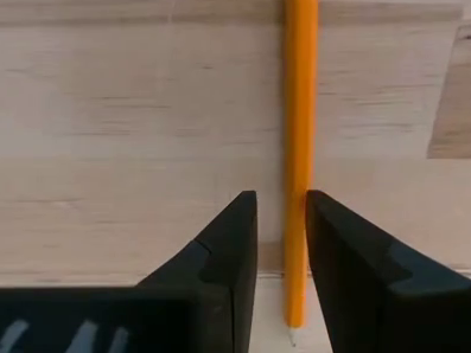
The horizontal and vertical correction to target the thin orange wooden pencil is 0cm to the right and 5cm up.
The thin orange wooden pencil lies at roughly 9cm from the camera.
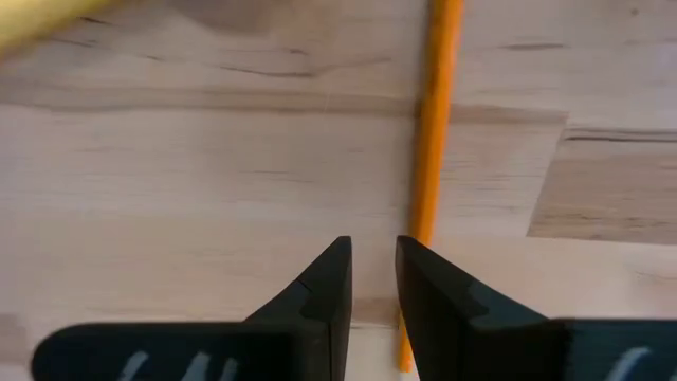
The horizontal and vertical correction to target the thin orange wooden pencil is 2cm to the right and 6cm up.
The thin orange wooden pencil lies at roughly 9cm from the camera.
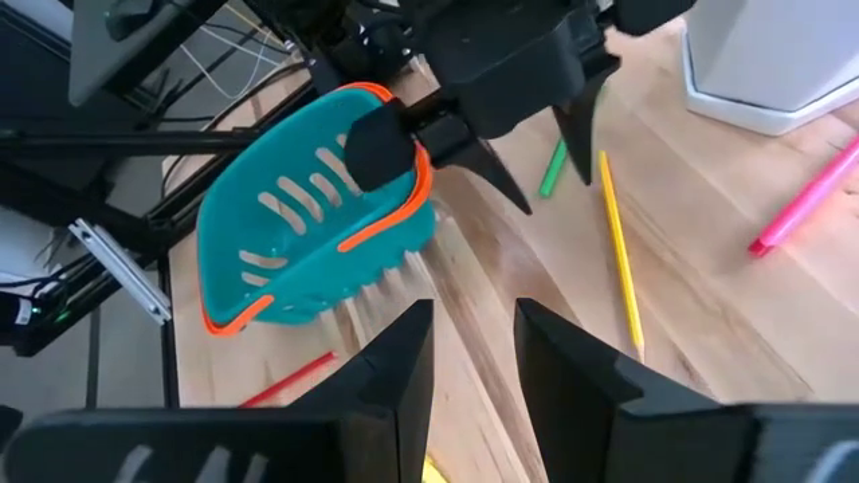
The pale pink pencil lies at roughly 28cm from the camera.
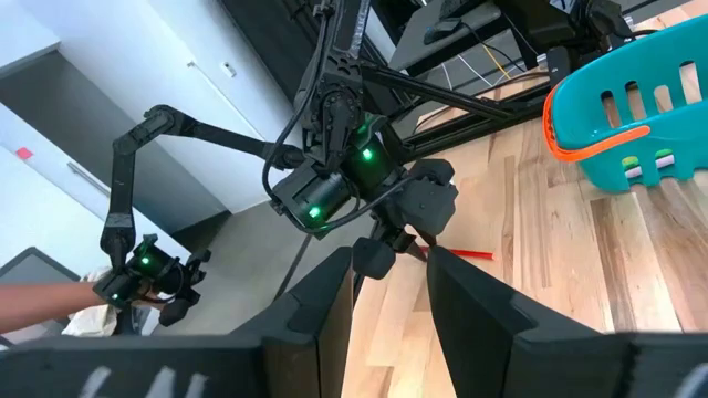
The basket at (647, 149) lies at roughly 35cm from the camera.
